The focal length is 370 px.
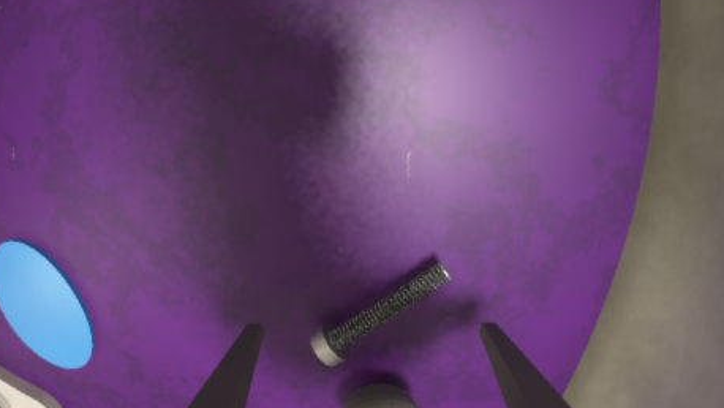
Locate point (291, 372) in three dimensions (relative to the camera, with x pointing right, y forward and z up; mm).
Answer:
(-36, 173, -85)

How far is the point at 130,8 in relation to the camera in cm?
11.8

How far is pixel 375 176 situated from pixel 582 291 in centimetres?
12.4

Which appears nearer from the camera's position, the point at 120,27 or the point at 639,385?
the point at 120,27

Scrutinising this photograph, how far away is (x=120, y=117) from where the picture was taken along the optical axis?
0.431 ft

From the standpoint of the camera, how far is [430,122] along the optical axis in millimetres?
137

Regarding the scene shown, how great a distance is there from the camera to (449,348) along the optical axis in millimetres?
171

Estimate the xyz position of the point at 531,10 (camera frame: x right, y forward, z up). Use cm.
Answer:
(6.8, 12.4, 7.8)

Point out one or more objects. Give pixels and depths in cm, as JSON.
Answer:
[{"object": "bolt", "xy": [381, 312], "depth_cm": 14.7}, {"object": "coaster", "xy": [41, 304], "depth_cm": 15.5}]

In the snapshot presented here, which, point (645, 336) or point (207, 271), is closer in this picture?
point (207, 271)

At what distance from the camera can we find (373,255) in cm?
15.4

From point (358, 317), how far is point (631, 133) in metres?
0.15

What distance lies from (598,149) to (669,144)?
0.333ft

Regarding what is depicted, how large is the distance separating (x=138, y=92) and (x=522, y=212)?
170 millimetres

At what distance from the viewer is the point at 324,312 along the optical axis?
0.16m

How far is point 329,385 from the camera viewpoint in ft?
0.58

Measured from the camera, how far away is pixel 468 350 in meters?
0.17
